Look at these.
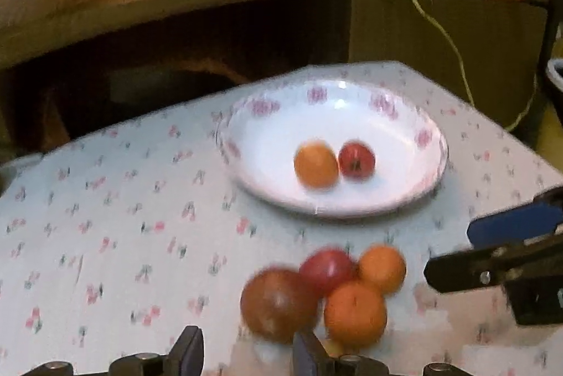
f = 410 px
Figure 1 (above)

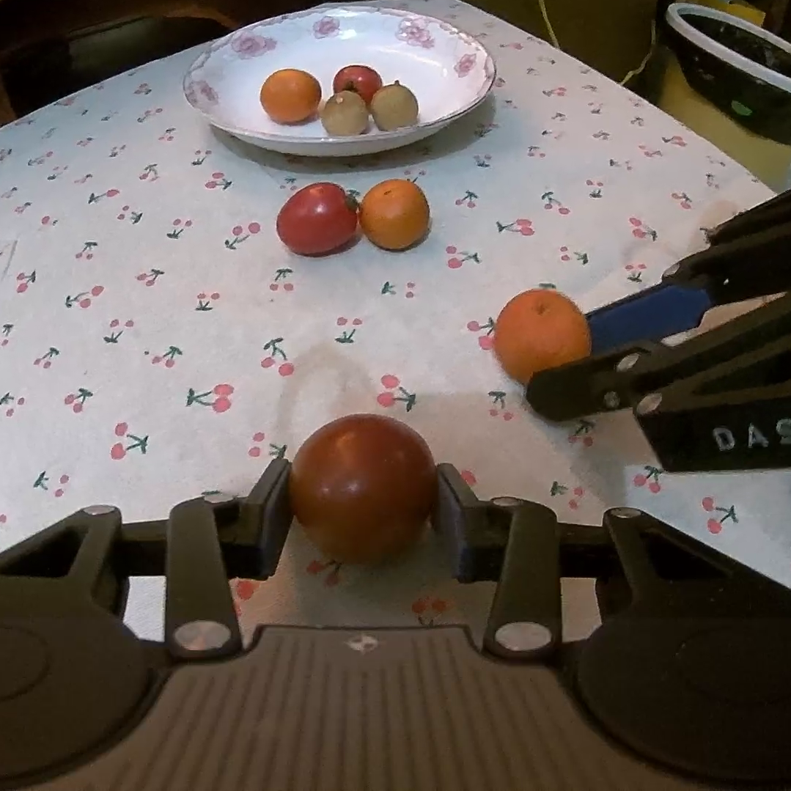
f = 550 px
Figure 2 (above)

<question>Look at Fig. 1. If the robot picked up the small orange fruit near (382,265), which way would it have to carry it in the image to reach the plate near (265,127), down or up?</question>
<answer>up</answer>
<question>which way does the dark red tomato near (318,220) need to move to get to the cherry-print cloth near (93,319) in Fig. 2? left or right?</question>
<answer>left</answer>
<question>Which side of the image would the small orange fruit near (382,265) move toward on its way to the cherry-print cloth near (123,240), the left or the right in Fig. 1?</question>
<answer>left</answer>
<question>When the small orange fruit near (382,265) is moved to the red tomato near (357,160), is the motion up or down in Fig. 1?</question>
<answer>up</answer>
